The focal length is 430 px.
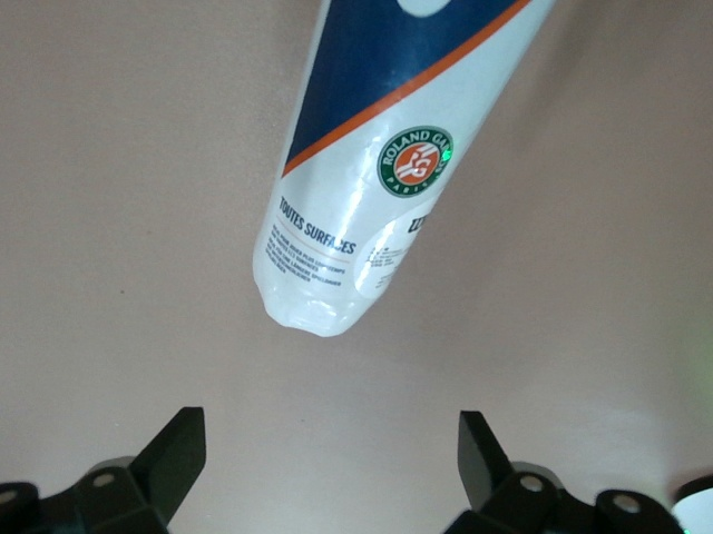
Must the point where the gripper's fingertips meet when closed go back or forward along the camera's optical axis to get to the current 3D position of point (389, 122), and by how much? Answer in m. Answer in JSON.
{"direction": "back", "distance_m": 0.018}

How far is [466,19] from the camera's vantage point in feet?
0.406

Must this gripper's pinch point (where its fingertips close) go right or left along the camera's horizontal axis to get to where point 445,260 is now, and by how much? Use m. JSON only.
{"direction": "right", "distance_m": 0.066}

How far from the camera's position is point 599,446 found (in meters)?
0.435

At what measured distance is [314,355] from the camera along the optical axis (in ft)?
1.184

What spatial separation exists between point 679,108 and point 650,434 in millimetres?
338

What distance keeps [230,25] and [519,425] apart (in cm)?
40.5

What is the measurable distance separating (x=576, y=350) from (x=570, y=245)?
0.111 meters

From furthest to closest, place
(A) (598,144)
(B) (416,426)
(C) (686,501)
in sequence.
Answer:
(C) (686,501), (B) (416,426), (A) (598,144)

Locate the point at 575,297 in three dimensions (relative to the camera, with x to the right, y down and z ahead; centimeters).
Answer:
(14.9, 1.8, 29.6)

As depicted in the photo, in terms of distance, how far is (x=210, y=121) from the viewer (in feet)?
0.745

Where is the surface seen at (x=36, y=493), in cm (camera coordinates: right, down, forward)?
(-7.6, 5.2, 10.0)

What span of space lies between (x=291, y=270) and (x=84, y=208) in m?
0.165

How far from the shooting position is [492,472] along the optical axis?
115 millimetres

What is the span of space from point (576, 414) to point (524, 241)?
22.3 centimetres

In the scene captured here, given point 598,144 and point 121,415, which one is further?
point 121,415

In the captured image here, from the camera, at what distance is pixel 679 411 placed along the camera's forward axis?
381 mm

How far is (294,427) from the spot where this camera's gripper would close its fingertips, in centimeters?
30.7

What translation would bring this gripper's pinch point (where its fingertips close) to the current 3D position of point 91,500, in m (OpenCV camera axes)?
(-0.050, -0.011, -0.068)

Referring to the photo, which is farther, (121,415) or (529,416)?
(121,415)

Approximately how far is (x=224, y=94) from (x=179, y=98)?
0.079ft

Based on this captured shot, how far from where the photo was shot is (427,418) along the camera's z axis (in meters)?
0.419

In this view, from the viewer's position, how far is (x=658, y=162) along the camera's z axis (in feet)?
0.741

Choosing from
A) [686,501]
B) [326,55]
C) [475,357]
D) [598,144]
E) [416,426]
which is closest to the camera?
[326,55]

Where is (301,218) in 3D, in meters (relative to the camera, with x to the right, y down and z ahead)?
(-0.025, -0.023, 0.183)

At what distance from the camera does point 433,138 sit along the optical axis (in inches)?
5.94

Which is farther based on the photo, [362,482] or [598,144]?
[362,482]
